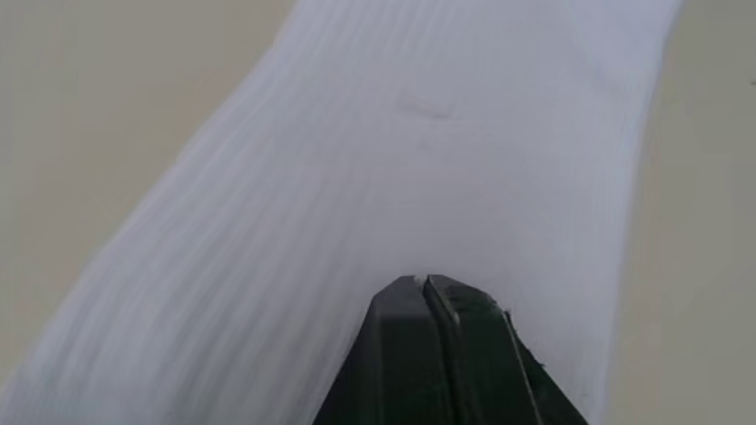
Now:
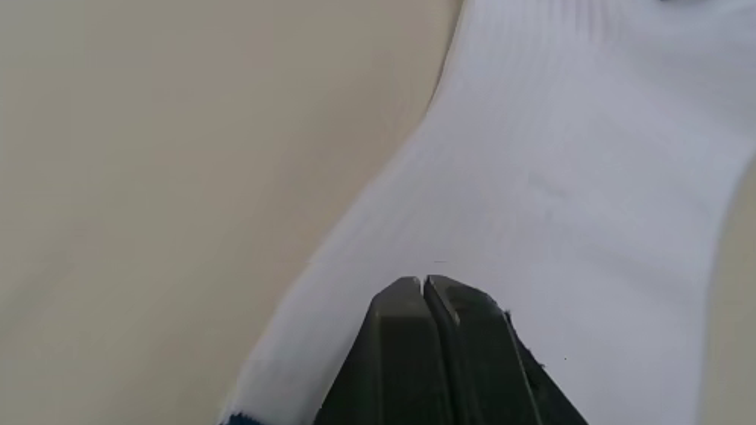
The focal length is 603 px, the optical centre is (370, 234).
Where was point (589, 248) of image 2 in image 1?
[476, 181]
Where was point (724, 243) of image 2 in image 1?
[639, 158]
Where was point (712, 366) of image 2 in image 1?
[631, 297]
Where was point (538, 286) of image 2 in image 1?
[415, 232]
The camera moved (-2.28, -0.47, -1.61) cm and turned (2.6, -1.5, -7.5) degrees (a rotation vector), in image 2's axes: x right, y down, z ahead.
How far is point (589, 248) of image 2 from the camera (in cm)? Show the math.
Match in image 1: (476, 181)
Lens distortion: small
Without the rotation = (476, 181) rotated by (-2.6, 1.5, 7.5) degrees = (496, 224)
Disparity in x = 496 - 589 = -93 px
Pixels from centre = 496 - 370 = 126 px
Depth = (focal length * move right - pixels from centre * move ahead) / disparity = (603 * (-2.28) - 126 * (-1.61)) / (-93) = (-1374.84 - (-202.86)) / (-93) = -1171.98 / (-93) = 12.6 cm
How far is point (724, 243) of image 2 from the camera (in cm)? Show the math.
Match in image 1: (639, 158)
Lens distortion: small
Without the rotation = (639, 158) rotated by (-2.6, 1.5, 7.5) degrees = (663, 222)
Disparity in x = 663 - 724 = -61 px
Pixels from centre = 663 - 370 = 293 px
Depth = (focal length * move right - pixels from centre * move ahead) / disparity = (603 * (-2.28) - 293 * (-1.61)) / (-61) = (-1374.84 - (-471.73)) / (-61) = -903.11 / (-61) = 14.8 cm
